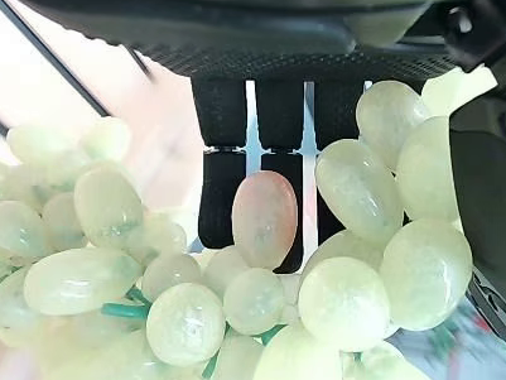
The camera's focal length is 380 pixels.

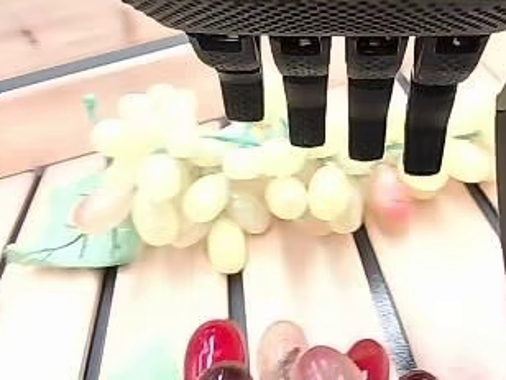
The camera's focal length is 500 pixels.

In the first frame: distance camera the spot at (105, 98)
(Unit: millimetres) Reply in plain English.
The distance between the camera and the spot at (105, 98) comes out to 379 millimetres.

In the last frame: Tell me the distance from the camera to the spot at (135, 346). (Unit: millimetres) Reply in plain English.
The spot at (135, 346) sits 246 millimetres from the camera.

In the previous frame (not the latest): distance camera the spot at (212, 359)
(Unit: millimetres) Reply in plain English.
The range from the camera to the spot at (212, 359) is 91 millimetres.

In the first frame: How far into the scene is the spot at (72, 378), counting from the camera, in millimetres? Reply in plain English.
Seen from the camera, the spot at (72, 378) lies at a depth of 97 millimetres.

